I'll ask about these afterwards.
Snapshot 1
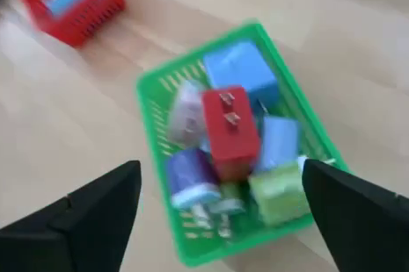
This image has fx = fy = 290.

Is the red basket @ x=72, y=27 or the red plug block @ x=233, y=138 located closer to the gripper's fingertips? red plug block
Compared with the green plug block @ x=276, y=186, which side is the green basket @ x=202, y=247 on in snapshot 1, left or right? left
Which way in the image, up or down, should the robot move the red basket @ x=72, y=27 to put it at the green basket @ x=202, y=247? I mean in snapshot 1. down
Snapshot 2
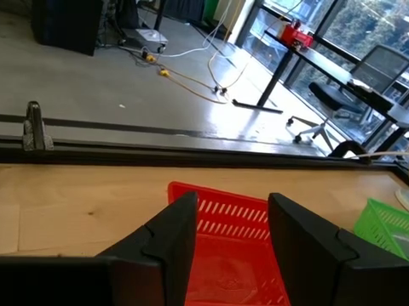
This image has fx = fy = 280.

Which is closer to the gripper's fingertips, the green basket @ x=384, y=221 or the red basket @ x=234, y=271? red basket
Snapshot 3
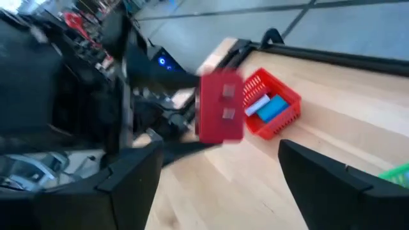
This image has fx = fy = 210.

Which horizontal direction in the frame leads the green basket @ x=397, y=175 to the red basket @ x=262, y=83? left
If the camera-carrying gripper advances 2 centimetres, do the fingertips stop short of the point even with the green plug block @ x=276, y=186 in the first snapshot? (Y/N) Y
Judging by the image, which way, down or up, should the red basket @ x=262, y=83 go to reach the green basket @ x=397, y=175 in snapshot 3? down
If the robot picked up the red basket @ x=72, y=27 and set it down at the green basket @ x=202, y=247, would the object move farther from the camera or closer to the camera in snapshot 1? closer
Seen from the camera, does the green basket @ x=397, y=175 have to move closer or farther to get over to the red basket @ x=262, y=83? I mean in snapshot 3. farther
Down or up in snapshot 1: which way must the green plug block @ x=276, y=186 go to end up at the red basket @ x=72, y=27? up
